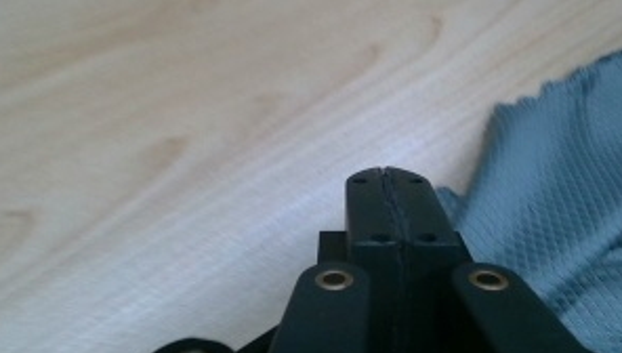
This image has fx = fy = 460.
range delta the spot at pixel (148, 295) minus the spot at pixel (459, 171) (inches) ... -0.9
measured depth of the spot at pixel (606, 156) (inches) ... 6.2
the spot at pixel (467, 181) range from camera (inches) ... 6.0
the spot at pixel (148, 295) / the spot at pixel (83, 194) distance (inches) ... 1.6
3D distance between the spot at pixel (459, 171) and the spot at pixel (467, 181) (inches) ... 0.2
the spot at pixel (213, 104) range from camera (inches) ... 6.5
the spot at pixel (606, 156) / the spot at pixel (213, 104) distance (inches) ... 5.6
